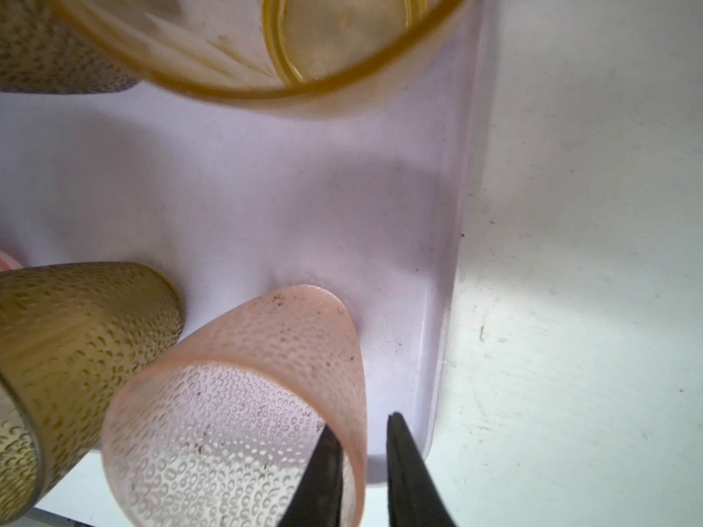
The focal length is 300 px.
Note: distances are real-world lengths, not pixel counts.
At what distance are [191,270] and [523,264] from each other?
159 millimetres

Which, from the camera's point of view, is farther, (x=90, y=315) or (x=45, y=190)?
(x=45, y=190)

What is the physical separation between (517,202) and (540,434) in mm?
120

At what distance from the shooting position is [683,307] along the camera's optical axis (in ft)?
0.422

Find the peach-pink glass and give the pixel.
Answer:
[241,410]

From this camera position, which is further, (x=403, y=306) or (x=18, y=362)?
(x=403, y=306)

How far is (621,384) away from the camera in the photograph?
14.3 cm

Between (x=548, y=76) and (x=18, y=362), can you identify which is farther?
(x=548, y=76)

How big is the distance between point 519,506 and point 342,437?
17.2 centimetres

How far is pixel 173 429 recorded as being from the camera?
10.1cm

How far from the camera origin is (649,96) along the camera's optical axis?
108mm

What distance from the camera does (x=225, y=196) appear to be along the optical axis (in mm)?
138

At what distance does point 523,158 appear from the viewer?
120 millimetres

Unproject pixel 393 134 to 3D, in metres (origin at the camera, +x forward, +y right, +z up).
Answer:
(0.122, 0.018, 0.050)

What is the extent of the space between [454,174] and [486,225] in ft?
0.087

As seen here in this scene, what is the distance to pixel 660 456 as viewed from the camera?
15.1 centimetres

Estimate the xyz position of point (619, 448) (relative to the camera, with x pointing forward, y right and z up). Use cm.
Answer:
(15.3, 14.4, -9.3)

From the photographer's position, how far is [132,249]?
0.153 m
